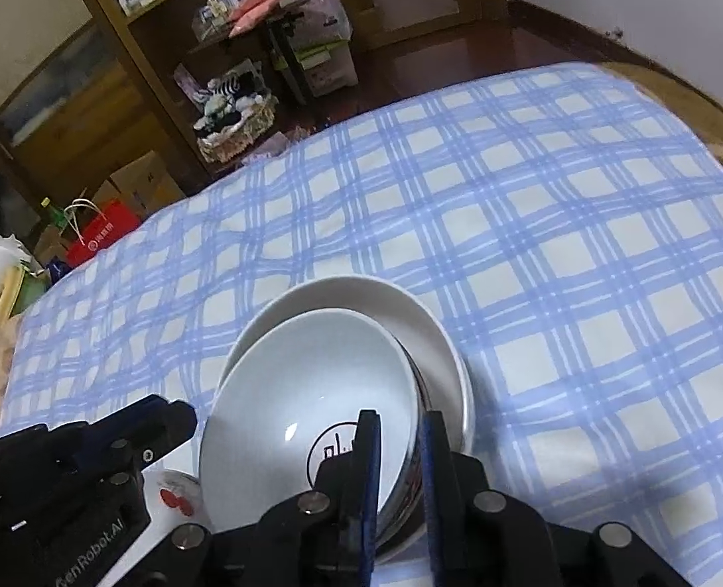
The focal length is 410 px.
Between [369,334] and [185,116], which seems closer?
[369,334]

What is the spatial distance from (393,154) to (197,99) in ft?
3.940

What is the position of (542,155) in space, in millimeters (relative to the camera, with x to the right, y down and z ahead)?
(141, -112, 289)

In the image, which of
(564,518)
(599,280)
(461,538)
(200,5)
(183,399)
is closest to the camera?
(461,538)

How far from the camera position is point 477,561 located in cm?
6.2

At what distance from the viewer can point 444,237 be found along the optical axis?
10.95 inches

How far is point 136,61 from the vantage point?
99.3cm

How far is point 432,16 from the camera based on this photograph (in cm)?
164.1

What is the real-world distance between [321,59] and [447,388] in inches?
59.59

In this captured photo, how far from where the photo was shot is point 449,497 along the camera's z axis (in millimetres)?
78

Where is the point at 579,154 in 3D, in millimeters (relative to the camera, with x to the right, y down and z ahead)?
(170, -114, 278)

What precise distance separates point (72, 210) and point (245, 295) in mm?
1025

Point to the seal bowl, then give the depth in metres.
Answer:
(307, 396), 0.198 metres

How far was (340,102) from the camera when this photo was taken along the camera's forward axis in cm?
145.1

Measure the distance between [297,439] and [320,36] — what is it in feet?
4.840

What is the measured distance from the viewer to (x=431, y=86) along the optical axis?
4.451 feet

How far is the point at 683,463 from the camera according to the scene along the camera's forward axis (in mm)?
140

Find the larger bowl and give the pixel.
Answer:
(434, 335)

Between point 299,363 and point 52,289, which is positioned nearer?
point 299,363
